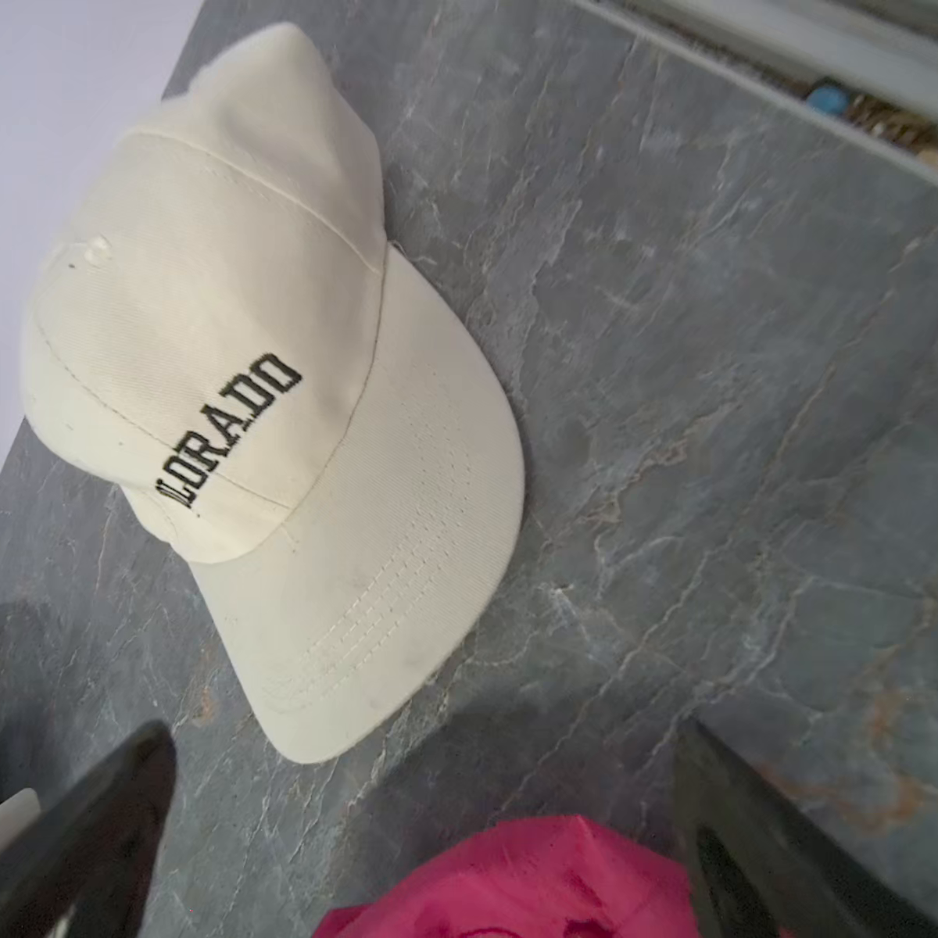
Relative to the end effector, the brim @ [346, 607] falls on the left.
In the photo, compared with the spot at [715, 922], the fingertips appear higher.
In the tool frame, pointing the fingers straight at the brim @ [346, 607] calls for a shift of 2.7 cm left and 4.7 cm down.
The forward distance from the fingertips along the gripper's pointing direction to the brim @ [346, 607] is 9.0 cm.
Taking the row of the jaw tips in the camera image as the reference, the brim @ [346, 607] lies above it.
